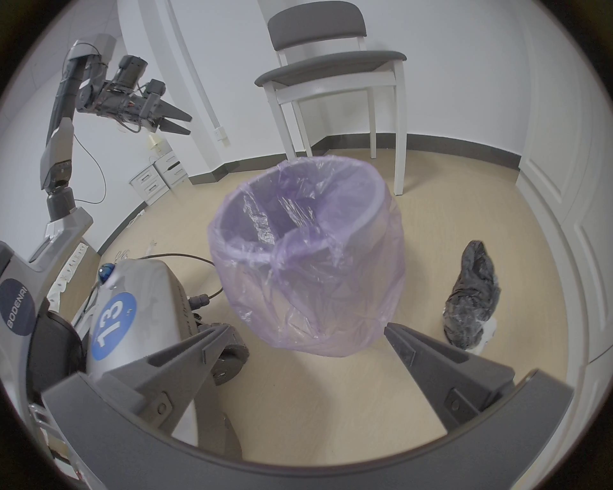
The 3D distance between the spot at pixel (451, 273) and the spot at pixel (278, 250) comes to 39.5 cm.
The photo places the spot at pixel (267, 367) at a depth of 27.6 cm.
The estimated depth of the spot at pixel (209, 322) from the camera is 37.5 cm.
Of the two, the spot at pixel (242, 176) and the spot at pixel (268, 263), the one nearest the camera is the spot at pixel (268, 263).
The spot at pixel (324, 256) lies at roughly 12.8 cm from the camera.
The camera sees the spot at pixel (451, 273) at a depth of 29.8 cm.
A string stretched from the spot at pixel (242, 176) to the spot at pixel (268, 263) would measure 113.6 cm.
The spot at pixel (278, 250) lies at roughly 13.3 cm from the camera.
